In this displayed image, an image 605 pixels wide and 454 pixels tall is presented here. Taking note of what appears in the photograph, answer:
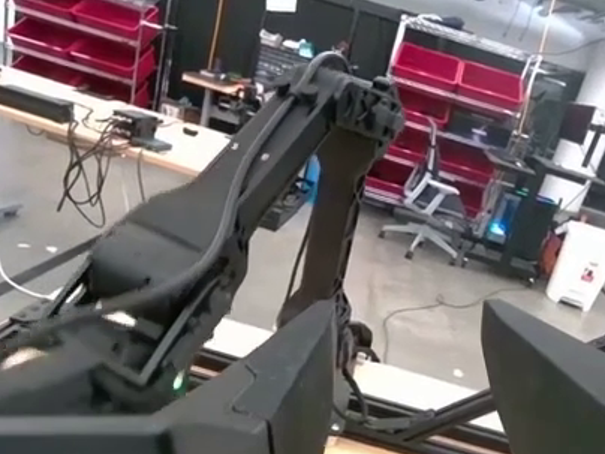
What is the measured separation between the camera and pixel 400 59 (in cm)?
423.9

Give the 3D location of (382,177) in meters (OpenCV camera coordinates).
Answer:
(0.720, -0.439, 4.275)

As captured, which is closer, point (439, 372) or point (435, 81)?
point (439, 372)

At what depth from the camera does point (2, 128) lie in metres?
4.305

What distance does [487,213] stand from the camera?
3990 millimetres

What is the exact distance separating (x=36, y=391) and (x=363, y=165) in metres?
0.313

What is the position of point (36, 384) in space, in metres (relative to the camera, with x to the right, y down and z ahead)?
(-0.118, 0.071, 0.232)

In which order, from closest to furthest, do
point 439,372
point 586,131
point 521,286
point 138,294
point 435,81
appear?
point 138,294 → point 439,372 → point 586,131 → point 521,286 → point 435,81

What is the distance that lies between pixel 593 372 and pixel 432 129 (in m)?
4.251

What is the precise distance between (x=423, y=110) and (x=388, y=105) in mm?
4027

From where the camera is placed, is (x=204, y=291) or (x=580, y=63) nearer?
(x=204, y=291)

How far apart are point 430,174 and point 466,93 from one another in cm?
81.3

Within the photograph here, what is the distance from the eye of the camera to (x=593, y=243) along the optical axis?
3.366 m

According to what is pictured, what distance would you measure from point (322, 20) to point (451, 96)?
1401 mm

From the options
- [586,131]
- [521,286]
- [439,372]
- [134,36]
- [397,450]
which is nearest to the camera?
[397,450]

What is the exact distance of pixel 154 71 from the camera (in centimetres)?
482.6

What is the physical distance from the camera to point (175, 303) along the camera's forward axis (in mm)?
272

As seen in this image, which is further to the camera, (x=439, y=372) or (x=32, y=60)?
(x=32, y=60)

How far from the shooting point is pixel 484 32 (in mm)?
4485

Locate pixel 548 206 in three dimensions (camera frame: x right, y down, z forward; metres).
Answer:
(1.961, -0.171, 3.638)

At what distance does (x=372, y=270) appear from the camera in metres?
3.361

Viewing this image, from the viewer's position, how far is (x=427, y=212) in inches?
155.22

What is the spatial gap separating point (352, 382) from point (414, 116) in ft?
12.485
